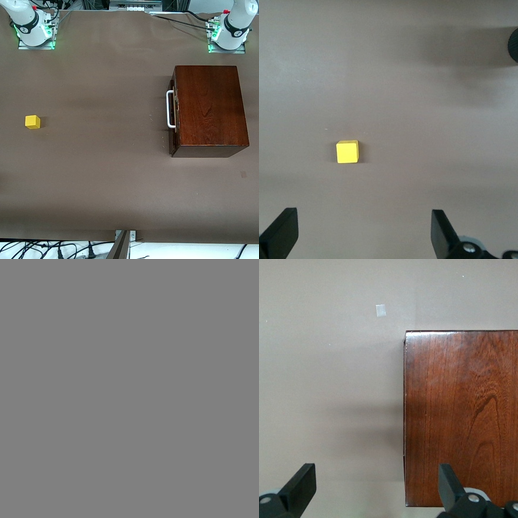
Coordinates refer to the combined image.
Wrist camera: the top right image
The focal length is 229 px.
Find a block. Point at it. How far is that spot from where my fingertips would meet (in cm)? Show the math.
Where the fingertips would meet: pixel (366, 214), depth ~ 16.4 cm
Block: pixel (348, 151), depth ~ 55.6 cm
Ahead = object depth - fingertip depth = 55.6 - 16.4 = 39.2 cm
Right of the fingertips ~ -7.1 cm
Down from the fingertips ~ -1.1 cm
Total distance = sqrt(ahead**2 + right**2 + down**2) = sqrt(39.2**2 + (-7.1)**2 + (-1.1)**2) = 39.9 cm
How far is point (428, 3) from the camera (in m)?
0.562
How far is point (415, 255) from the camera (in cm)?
64.6
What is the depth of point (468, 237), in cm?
63.4
